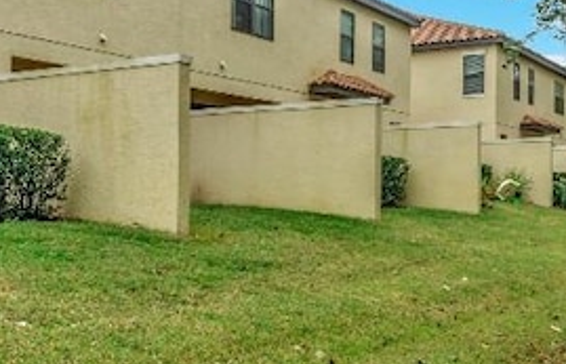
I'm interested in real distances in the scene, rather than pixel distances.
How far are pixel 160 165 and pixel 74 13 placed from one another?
6.14 meters

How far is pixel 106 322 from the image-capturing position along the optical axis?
21.7 ft

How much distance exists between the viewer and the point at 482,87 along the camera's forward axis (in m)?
30.4

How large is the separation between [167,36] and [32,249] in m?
9.55

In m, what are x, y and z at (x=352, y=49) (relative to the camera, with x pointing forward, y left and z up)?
(24.19, -2.10, 3.99)

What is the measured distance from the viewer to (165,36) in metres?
17.3

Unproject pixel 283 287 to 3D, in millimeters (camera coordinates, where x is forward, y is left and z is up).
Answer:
(8737, -3, -1145)

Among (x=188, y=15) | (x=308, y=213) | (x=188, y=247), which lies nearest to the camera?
(x=188, y=247)

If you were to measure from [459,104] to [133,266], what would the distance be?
2423 cm

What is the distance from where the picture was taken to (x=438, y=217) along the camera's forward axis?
17.2m

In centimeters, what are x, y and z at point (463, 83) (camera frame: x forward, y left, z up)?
(3086, -698, 381)

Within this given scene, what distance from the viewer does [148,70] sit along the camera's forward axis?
10.6 meters

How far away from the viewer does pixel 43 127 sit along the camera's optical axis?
11.8m

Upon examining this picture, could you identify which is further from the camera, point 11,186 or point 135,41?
point 135,41

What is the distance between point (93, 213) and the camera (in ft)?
36.9

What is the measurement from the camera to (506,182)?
977 inches

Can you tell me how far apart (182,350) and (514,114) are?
1114 inches

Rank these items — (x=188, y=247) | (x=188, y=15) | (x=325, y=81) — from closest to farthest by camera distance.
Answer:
1. (x=188, y=247)
2. (x=188, y=15)
3. (x=325, y=81)

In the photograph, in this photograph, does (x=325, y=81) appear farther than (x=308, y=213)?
Yes

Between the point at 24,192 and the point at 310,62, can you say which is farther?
the point at 310,62

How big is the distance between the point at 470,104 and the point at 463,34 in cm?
276

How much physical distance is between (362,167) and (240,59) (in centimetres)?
617

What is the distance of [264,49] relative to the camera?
20.4 metres
